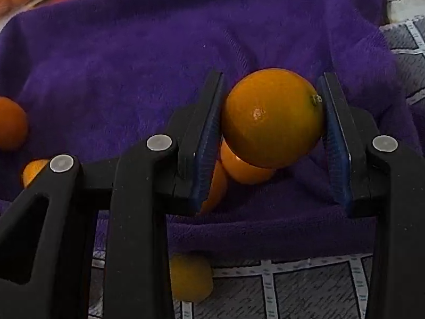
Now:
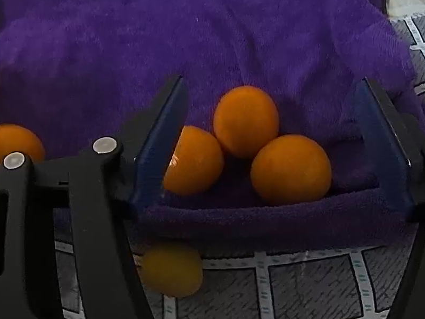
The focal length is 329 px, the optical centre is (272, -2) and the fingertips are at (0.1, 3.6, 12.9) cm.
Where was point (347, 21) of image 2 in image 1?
[341, 35]
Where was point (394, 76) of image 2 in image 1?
[382, 92]
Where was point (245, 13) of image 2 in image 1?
[249, 35]
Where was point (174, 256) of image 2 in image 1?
[186, 266]
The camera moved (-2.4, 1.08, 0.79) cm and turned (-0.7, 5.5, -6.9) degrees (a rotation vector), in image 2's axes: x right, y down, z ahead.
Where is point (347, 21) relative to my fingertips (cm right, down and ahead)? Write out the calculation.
In image 1: (341, 35)
Lens distortion: small
Without the rotation = (341, 35) rotated by (0.7, -5.5, 6.9) degrees = (304, 36)
Parallax in x = 304 - 347 = -43 px
Pixels from centre = 304 - 272 = 32 px
Depth = (focal length · move right - pixels from centre · move ahead) / parallax = (329 · (-2.4) - 32 · 0.79) / (-43) = (-789.6 - 25.28) / (-43) = -814.88 / (-43) = 19.0 cm
Right of the camera = (x - centre x) · depth / focal length = (347 - 272) · 19.0 / 329 = 4.3 cm
Down from the camera = (y - centre y) · depth / focal length = (21 - (-2)) · 19.0 / 329 = 1.3 cm
From the fingertips = (right, down, depth) - fingertips = (4.3, 1.3, 19.0) - (0.1, 3.6, 12.9) = (4.2, -2.3, 6.1) cm
Is that point where the fingertips would close? no
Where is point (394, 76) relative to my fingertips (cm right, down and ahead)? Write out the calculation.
In image 1: (382, 92)
Lens distortion: noticeable, but triangulation still works here
Without the rotation = (382, 92) rotated by (0.7, -5.5, 6.9) degrees = (336, 96)
Parallax in x = 336 - 394 = -58 px
Pixels from centre = 336 - 272 = 64 px
Depth = (focal length · move right - pixels from centre · move ahead) / parallax = (329 · (-2.4) - 64 · 0.79) / (-58) = (-789.6 - 50.56) / (-58) = -840.16 / (-58) = 14.5 cm
Right of the camera ≈ 5.8 cm
Down from the camera ≈ 3.7 cm
From the fingertips = (right, down, depth) - fingertips = (5.8, 3.7, 14.5) - (0.1, 3.6, 12.9) = (5.7, 0.1, 1.6) cm
Is that point where the fingertips would close? no
